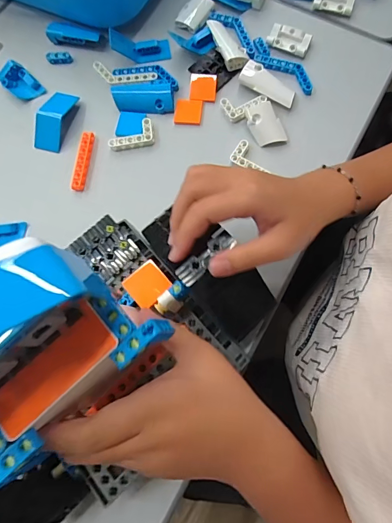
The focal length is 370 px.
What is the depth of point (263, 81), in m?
0.424
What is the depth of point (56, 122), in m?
0.418
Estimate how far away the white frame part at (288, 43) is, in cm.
45.8
